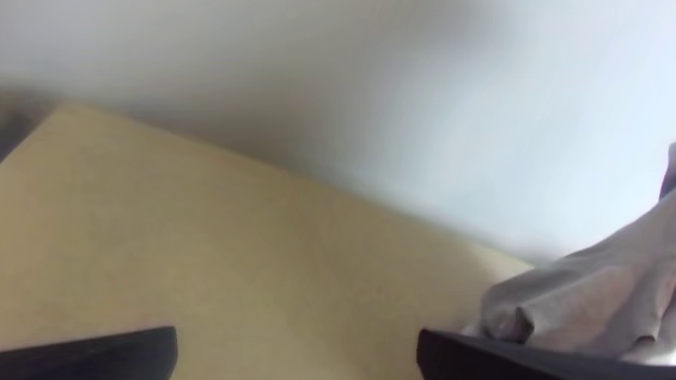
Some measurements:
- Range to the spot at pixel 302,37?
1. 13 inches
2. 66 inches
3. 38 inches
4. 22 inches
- 4.
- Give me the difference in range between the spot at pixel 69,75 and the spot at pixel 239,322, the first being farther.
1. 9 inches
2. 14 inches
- 1.
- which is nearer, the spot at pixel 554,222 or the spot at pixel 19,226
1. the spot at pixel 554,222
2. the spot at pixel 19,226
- 2.
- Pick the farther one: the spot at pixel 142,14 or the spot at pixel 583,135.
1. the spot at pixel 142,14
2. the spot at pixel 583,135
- 2.
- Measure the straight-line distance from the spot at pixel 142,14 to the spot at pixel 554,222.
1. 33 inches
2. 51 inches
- 1.
